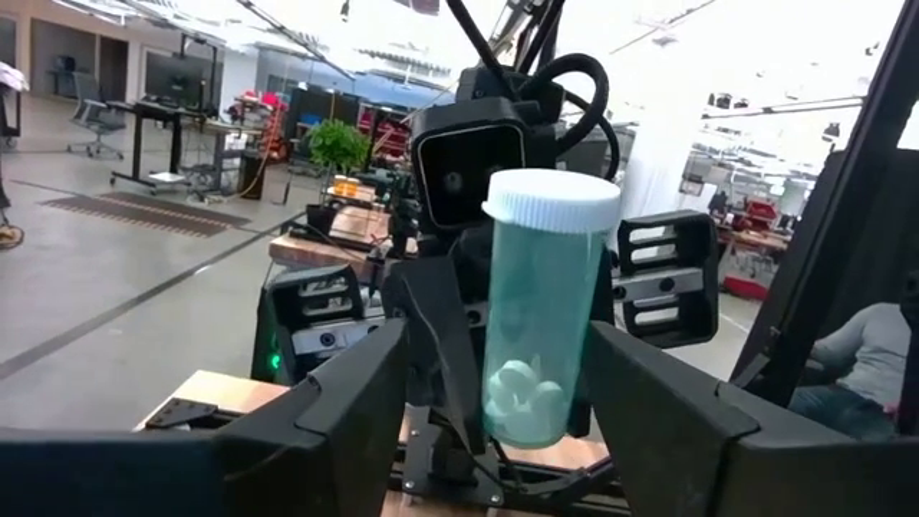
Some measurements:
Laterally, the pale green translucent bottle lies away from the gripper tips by 9 mm right.
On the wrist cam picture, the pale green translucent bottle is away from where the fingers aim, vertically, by 33 mm up.
